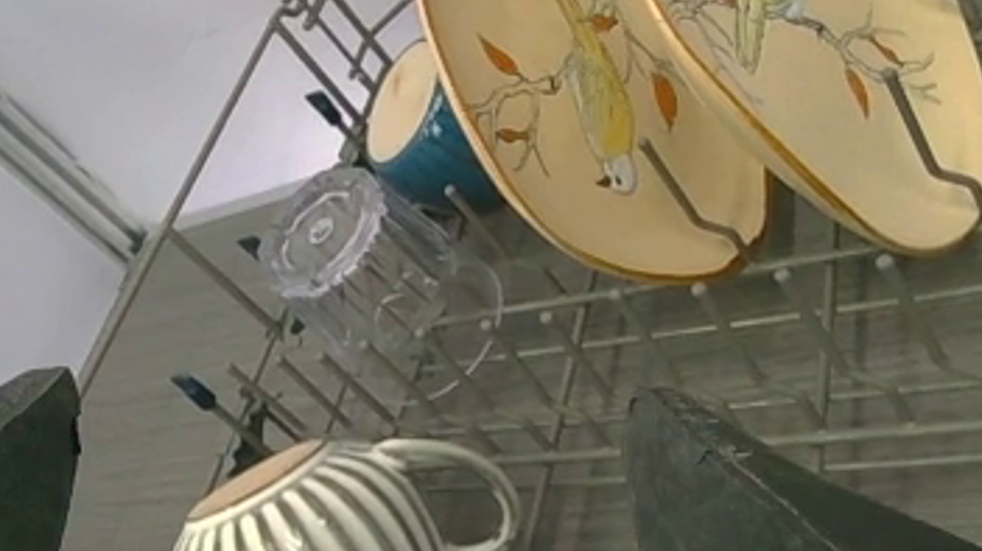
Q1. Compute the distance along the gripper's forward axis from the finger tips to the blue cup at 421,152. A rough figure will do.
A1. Roughly 0.29 m.

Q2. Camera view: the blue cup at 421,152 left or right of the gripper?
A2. Hmm, right.

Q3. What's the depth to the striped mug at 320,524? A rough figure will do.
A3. The camera is 0.37 m from the striped mug at 320,524.

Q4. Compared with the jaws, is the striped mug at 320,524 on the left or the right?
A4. Left!

